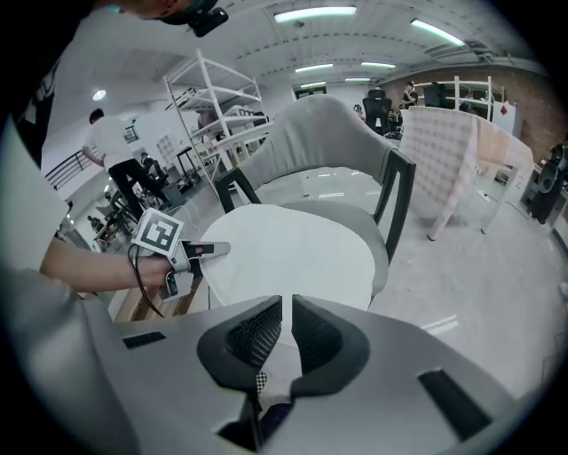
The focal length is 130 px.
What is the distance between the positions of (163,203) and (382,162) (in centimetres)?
252.8

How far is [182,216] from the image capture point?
1412mm

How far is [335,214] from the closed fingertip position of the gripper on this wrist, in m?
0.37

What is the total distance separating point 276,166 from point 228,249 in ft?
1.25

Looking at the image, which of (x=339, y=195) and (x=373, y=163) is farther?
(x=339, y=195)

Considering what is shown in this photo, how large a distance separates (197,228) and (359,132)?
1.92m

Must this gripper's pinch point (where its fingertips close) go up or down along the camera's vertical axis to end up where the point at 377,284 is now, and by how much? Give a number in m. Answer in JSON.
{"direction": "down", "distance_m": 0.071}

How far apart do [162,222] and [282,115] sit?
528 mm

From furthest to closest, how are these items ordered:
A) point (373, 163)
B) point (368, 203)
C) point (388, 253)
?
point (368, 203)
point (373, 163)
point (388, 253)

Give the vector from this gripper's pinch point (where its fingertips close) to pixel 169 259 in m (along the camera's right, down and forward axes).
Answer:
(-0.190, -0.001, 0.071)

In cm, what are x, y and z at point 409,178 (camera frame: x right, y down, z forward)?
(22.6, -9.3, 19.1)

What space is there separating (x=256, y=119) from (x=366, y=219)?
3.06m

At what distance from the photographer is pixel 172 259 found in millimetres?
183

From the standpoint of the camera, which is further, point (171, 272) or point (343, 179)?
point (343, 179)

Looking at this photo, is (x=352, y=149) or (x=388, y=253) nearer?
(x=388, y=253)

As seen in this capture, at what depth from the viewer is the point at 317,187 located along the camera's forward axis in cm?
156.8

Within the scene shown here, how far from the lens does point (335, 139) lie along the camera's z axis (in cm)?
40.6

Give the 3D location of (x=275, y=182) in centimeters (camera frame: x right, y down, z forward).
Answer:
(-18.9, -67.1, 192.5)

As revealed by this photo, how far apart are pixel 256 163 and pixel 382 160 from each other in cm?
41.6

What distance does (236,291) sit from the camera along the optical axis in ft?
0.95

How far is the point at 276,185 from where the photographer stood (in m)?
1.85

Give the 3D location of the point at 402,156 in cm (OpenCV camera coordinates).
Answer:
(23.6, -14.7, 20.8)

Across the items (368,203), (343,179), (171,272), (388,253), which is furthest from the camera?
(343,179)

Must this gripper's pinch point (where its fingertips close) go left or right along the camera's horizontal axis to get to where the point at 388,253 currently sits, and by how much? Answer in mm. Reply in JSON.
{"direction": "right", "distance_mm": 256}

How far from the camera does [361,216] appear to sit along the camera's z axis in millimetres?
390

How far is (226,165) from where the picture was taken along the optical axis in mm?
1291

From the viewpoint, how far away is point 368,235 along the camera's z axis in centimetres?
33.1
